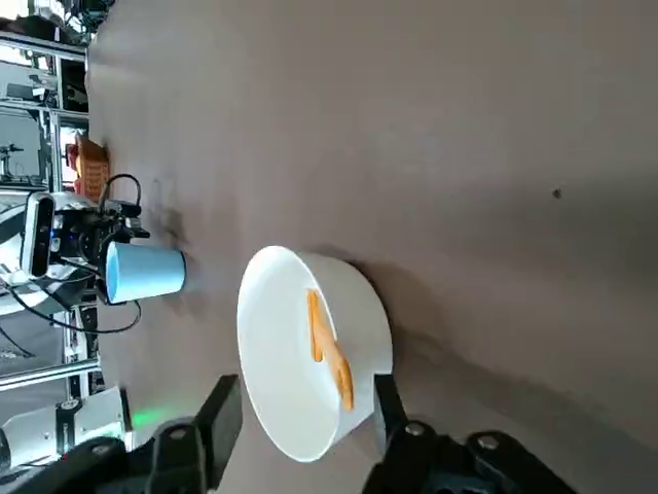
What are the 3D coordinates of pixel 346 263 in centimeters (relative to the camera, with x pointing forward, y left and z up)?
(23.3, -1.0, -0.9)

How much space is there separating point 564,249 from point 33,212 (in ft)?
2.071

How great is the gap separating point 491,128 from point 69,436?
1146 millimetres

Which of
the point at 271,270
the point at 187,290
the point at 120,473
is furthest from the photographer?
the point at 187,290

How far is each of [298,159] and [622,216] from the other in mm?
204

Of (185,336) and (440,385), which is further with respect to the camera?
(185,336)

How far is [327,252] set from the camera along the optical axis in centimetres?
26.3

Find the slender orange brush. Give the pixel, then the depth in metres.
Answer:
(329, 353), 0.177 metres

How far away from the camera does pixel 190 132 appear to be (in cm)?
48.3

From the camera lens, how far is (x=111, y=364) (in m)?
1.248

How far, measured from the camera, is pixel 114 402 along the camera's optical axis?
101.5 centimetres

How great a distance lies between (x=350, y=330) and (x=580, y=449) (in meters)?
0.098

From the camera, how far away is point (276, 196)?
0.315 metres

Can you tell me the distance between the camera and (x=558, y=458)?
14.8 cm

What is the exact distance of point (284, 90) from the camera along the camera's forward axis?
11.68 inches

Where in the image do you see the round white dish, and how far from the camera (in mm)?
[276, 351], 269 mm

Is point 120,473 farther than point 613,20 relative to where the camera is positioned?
No

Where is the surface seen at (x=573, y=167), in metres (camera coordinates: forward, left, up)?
(0.139, -0.085, 0.029)

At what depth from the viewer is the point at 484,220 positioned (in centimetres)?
16.8
